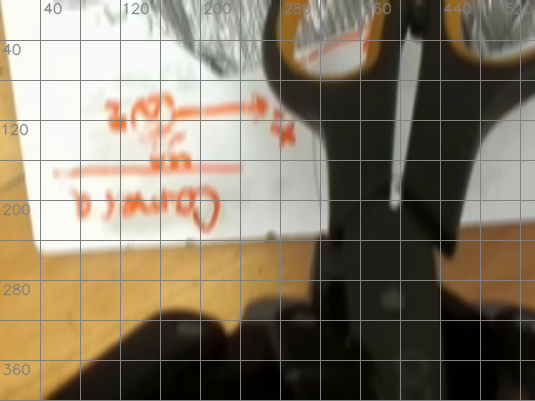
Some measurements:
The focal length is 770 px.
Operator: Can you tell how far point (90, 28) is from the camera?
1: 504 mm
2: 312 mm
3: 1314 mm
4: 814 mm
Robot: 2
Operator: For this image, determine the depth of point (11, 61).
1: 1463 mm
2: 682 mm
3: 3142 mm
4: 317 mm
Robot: 4
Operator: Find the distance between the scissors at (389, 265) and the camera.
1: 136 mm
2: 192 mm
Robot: 1
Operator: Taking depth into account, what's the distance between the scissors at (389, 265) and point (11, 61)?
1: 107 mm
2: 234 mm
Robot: 2
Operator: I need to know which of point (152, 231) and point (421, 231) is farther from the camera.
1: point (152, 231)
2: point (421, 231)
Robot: 1
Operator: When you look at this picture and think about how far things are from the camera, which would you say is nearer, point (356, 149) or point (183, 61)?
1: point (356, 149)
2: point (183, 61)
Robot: 1
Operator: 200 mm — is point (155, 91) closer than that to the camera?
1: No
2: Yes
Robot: 1
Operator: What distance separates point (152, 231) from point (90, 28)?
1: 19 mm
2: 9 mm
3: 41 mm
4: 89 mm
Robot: 4
